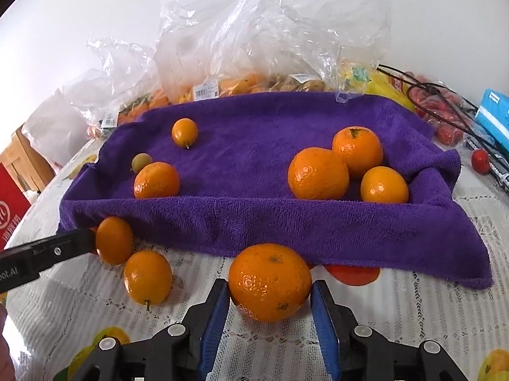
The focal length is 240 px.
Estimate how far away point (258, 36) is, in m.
0.244
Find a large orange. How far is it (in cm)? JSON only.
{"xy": [269, 281], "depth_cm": 10.2}
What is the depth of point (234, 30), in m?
0.236
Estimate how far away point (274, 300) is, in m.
0.101
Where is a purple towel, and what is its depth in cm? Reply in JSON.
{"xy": [267, 214], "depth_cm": 13.2}
